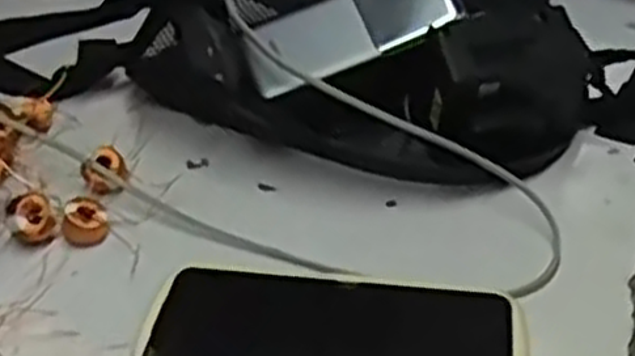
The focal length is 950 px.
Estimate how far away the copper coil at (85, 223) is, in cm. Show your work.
Edge pixels: (85, 197), (85, 248)
Actual size ≈ 2.7 cm
Size in pixels = 248 - 197 = 51 px
Depth = focal length · actual size / size in pixels = 950 · 2.7 / 51 = 50.3 cm
